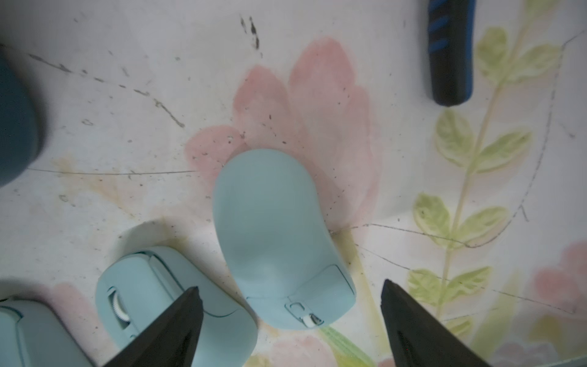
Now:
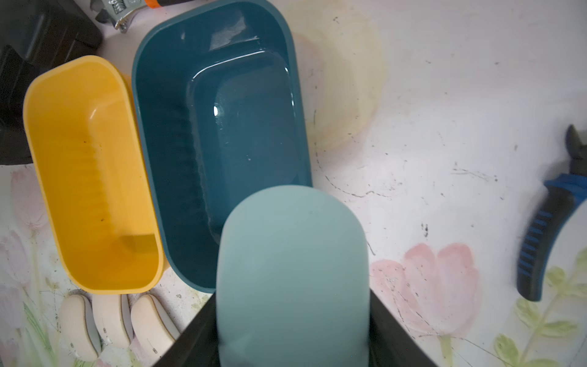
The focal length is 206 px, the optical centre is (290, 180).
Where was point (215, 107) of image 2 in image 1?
out of view
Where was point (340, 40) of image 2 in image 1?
out of view
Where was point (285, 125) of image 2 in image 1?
out of view
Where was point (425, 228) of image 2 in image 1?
[252, 31]
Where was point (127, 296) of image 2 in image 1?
out of view
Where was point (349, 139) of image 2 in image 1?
out of view
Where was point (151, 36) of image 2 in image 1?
out of view
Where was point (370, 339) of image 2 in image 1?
on the gripper
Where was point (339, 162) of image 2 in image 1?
out of view
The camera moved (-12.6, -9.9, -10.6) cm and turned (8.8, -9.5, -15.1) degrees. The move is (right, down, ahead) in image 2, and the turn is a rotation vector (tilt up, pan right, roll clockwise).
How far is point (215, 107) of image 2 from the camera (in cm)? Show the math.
Same point in image 1: out of view, so can't triangulate
Depth by eye: about 24.6 cm
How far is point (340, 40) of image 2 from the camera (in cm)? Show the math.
Same point in image 1: out of view, so can't triangulate
Depth by eye: about 20.9 cm
